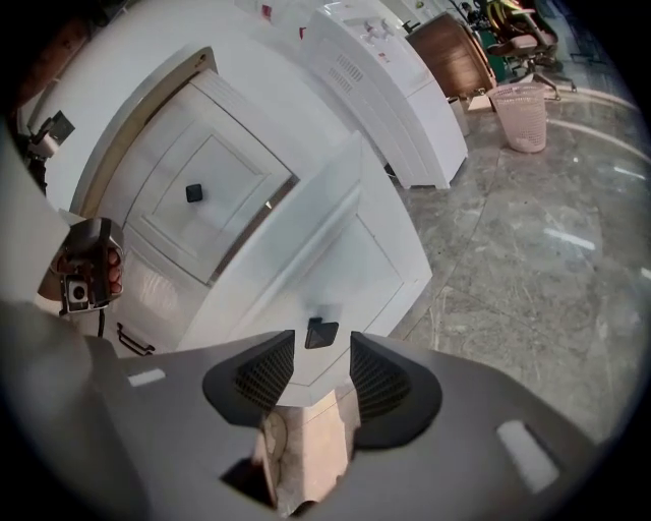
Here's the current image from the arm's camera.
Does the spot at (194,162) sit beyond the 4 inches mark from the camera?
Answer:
Yes
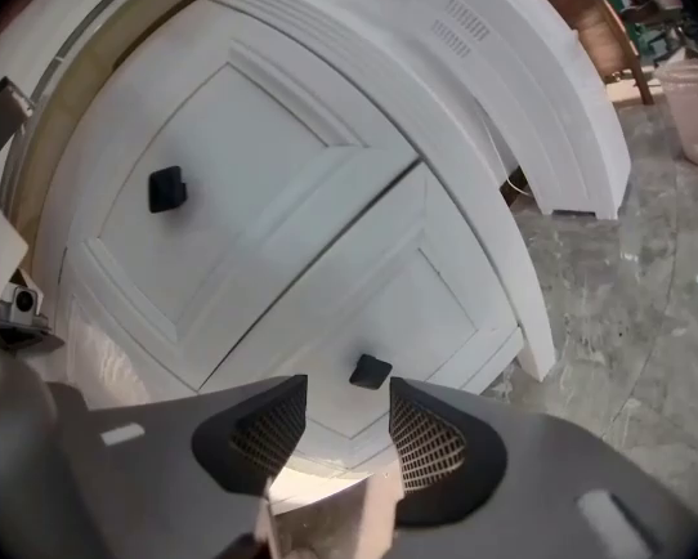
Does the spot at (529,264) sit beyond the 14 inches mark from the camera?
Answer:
No
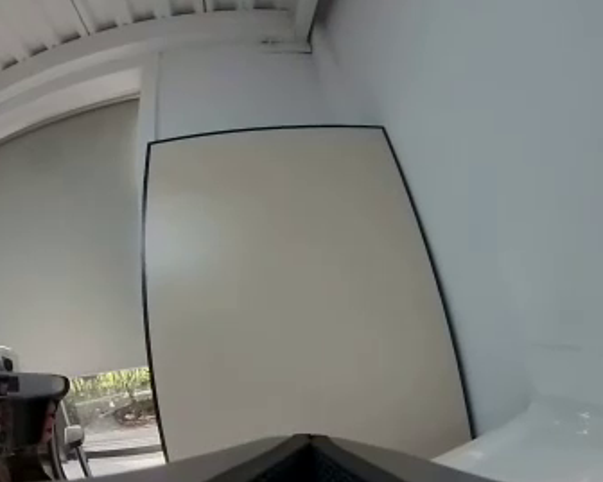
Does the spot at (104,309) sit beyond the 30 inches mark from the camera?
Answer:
Yes
